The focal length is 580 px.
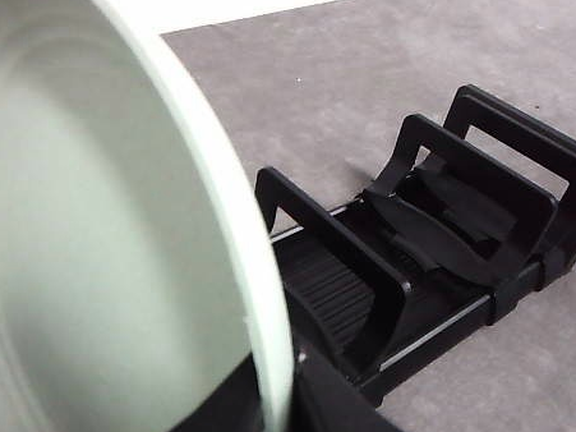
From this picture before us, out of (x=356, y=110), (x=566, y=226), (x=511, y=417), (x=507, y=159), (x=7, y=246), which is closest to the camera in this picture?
(x=7, y=246)

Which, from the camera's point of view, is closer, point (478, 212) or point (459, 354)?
point (459, 354)

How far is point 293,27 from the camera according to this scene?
0.65 metres

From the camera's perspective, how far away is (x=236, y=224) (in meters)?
0.10

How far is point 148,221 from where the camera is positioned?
0.15m

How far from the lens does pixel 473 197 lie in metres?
0.38

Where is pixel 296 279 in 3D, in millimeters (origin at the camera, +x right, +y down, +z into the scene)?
(5, 37, 333)

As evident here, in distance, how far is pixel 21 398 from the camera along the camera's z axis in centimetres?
20.3

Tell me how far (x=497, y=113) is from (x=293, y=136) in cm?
16.3

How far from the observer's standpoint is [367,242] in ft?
1.24

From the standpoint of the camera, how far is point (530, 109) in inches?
21.94

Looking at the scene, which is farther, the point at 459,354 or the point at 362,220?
the point at 362,220

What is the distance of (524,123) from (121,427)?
1.007 ft

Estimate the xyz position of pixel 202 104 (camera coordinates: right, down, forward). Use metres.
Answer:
(-0.015, -0.020, 0.105)

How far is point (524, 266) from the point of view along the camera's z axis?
1.140 ft

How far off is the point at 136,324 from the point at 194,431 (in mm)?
80

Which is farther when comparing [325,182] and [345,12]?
[345,12]

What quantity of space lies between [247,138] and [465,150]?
18.5 centimetres

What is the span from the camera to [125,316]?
0.17 m

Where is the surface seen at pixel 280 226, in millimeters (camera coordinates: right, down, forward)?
(-5, 7, 376)

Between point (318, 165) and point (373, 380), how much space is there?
0.21 m

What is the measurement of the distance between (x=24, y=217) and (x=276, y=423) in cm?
12.6

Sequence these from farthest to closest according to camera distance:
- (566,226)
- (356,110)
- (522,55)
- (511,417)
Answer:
(522,55) > (356,110) > (566,226) > (511,417)
